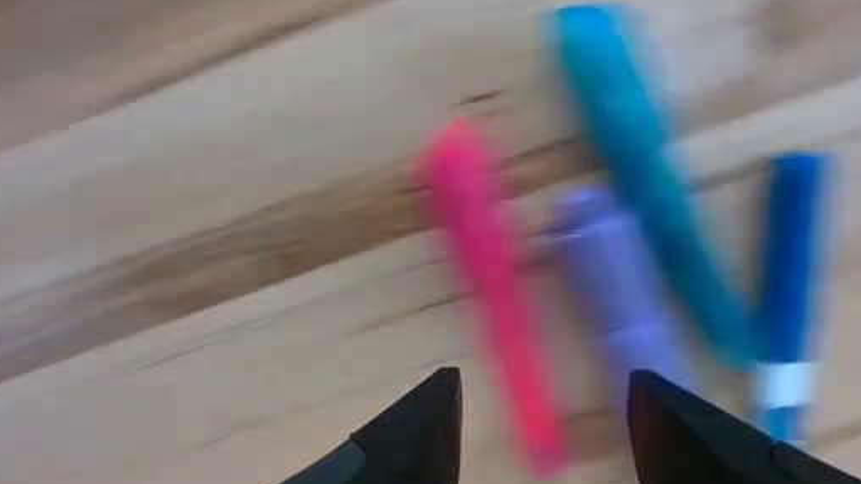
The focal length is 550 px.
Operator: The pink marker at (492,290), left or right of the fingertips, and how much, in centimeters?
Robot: Best guess: 1.3cm left.
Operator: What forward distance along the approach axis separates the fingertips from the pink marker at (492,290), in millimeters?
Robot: About 17mm.
